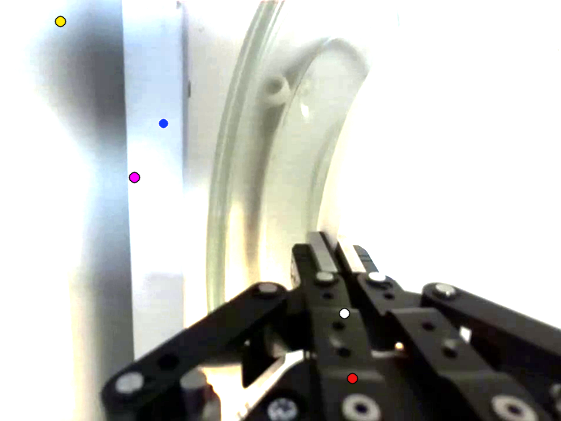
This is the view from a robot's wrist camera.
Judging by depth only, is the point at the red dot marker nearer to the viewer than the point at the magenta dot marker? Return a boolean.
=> True
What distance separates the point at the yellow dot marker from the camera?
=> 12.3 centimeters.
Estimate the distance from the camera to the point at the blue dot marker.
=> 12.6 centimeters.
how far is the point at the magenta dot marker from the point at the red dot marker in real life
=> 9.8 centimeters.
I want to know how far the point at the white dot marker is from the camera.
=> 10.1 centimeters.
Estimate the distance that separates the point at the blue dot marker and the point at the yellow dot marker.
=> 4.6 centimeters.
